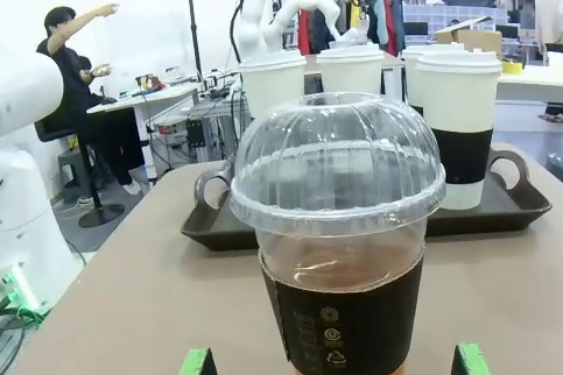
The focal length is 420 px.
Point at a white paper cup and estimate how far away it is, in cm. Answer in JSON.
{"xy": [273, 76], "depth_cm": 48.3}
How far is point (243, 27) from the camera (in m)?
2.10
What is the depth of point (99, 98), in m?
2.33
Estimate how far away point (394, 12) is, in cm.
388.3
